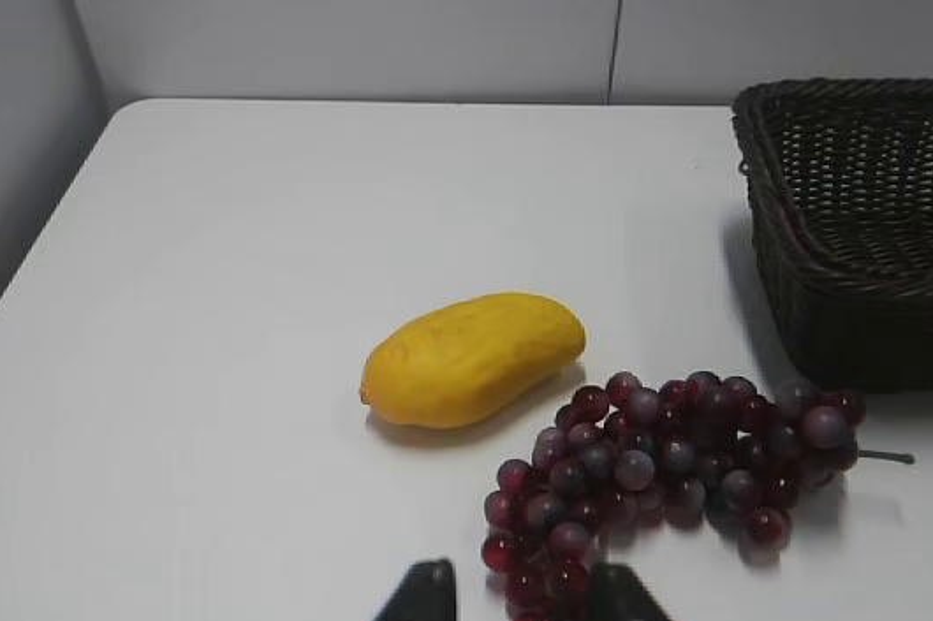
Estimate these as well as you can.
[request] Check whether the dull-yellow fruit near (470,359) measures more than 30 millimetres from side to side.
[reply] Yes
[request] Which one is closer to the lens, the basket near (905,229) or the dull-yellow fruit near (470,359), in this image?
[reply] The dull-yellow fruit
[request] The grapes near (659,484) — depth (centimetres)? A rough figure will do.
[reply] Roughly 40 centimetres
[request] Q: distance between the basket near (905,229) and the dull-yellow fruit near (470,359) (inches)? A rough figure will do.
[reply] Roughly 14 inches
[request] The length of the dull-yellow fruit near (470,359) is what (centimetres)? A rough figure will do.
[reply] Roughly 12 centimetres
